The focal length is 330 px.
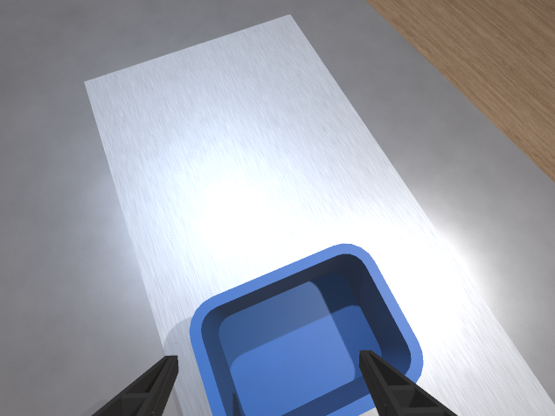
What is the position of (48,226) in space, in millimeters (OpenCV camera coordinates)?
(-195, 16, 281)

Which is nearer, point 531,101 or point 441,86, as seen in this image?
point 441,86

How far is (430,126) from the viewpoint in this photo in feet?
1.039

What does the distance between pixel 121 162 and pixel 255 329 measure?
192 millimetres

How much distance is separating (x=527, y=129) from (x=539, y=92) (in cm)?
22.7

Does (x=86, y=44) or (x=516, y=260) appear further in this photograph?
(x=86, y=44)

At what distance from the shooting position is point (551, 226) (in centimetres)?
27.6

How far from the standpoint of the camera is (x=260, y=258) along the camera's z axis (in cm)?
26.8

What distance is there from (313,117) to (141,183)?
17.2 cm

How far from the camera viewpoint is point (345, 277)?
0.836ft

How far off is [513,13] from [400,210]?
78.00 inches

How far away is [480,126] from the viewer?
316 mm

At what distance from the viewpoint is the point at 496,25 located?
161.0cm

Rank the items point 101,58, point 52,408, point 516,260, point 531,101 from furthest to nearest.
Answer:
point 531,101 → point 101,58 → point 516,260 → point 52,408

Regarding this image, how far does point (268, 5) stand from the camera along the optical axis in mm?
383

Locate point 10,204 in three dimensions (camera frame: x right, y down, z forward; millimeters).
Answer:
(-233, -3, 289)

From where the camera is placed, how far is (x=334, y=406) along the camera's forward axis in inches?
7.19
